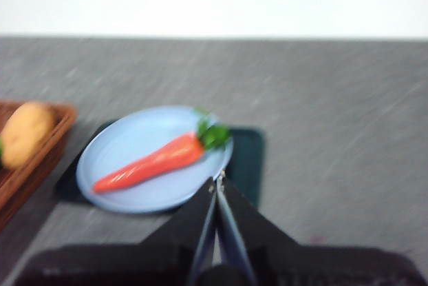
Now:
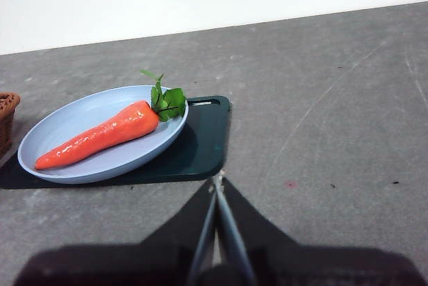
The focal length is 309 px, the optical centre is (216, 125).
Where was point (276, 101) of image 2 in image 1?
[309, 142]
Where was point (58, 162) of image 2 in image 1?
[113, 188]
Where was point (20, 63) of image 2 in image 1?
[61, 52]
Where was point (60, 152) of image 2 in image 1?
[114, 180]
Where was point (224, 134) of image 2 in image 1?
[260, 174]
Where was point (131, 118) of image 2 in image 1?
[177, 152]
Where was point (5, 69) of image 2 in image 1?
[47, 58]
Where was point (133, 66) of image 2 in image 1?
[171, 75]
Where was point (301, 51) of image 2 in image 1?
[335, 83]
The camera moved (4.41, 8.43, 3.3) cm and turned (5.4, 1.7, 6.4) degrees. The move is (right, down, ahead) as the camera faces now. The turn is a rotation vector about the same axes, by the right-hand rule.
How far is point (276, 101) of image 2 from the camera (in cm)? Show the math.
Same point in image 1: (309, 142)
Lens distortion: small
Corrected for the turn = (309, 142) rotated by (-5.4, -1.7, -6.4) degrees = (303, 161)
Parallax in y = 161 - 101 = 60 px
Pixels from centre = 161 - 125 = 36 px
Depth = (focal length * move down - pixels from centre * move ahead) / parallax = (309 * 8.43 - 36 * 3.3) / 60 = (2604.87 - 118.8) / 60 = 2486.07 / 60 = 41.4 cm
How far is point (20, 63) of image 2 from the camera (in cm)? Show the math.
Same point in image 1: (61, 52)
Lens distortion: small
Corrected for the turn = (61, 52) rotated by (-5.4, -1.7, -6.4) degrees = (46, 99)
Parallax in y = 99 - 63 = 36 px
Pixels from centre = 99 - 125 = -26 px
Depth = (focal length * move down - pixels from centre * move ahead) / parallax = (309 * 8.43 - (-26) * 3.3) / 36 = (2604.87 - (-85.8)) / 36 = 2690.67 / 36 = 74.7 cm
